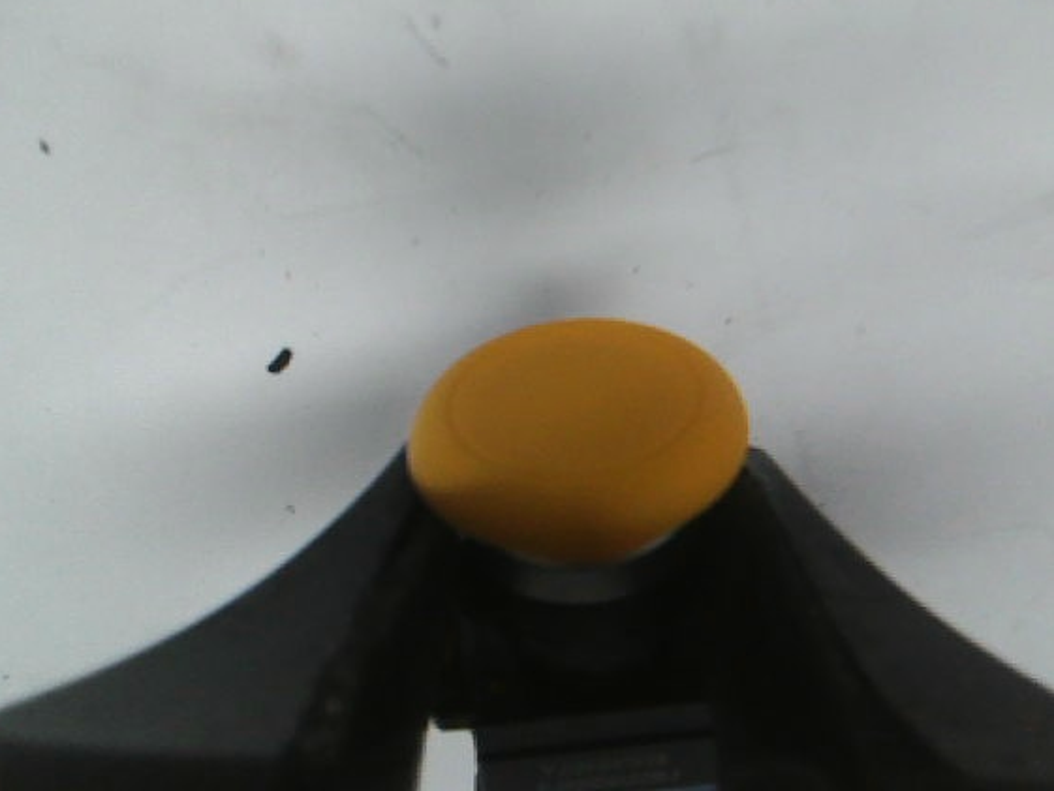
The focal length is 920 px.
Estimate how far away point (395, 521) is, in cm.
9.6
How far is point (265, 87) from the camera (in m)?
0.176
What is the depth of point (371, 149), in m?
0.180
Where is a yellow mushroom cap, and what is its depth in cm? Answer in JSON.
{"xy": [579, 434], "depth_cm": 10.4}
